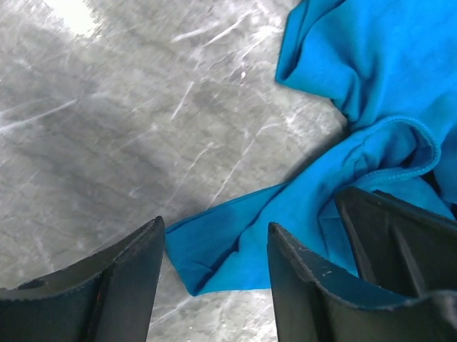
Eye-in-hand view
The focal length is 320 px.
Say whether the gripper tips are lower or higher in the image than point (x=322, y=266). Higher
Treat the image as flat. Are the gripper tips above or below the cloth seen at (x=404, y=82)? Below
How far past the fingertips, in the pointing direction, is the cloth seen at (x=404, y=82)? 98 millimetres
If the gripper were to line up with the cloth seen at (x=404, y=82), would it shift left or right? Right
